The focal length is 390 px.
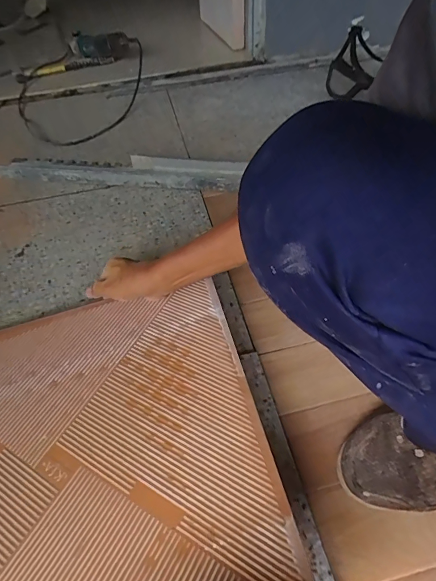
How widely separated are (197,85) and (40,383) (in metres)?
1.016

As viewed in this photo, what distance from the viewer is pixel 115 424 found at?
18.95 inches

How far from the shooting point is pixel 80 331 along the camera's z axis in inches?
22.92

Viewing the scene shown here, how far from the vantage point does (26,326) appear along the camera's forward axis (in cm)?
60.1

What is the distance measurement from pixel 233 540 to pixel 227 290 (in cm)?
38.1

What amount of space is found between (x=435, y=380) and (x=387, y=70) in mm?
246

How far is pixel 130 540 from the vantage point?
0.401m

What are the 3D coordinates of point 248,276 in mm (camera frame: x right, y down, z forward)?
(54, -24, 677)

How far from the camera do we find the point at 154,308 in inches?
23.12

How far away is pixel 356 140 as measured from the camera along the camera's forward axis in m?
0.214

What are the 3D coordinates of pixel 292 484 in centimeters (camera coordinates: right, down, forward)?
(9.0, 23.6, 47.1)

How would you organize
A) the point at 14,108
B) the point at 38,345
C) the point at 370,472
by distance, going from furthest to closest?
1. the point at 14,108
2. the point at 38,345
3. the point at 370,472

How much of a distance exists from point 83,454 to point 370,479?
335 millimetres

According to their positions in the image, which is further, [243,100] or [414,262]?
[243,100]

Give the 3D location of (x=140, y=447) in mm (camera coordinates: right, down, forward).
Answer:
(-91, 186, 458)

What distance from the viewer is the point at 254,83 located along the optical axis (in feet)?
3.959

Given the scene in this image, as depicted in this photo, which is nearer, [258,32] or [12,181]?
[12,181]

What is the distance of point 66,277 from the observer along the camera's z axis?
0.702 m

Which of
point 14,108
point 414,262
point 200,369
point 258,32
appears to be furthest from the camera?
point 258,32

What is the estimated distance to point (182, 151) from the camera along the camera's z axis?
3.167 ft

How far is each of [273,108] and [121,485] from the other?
104.6cm

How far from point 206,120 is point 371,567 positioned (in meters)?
0.993
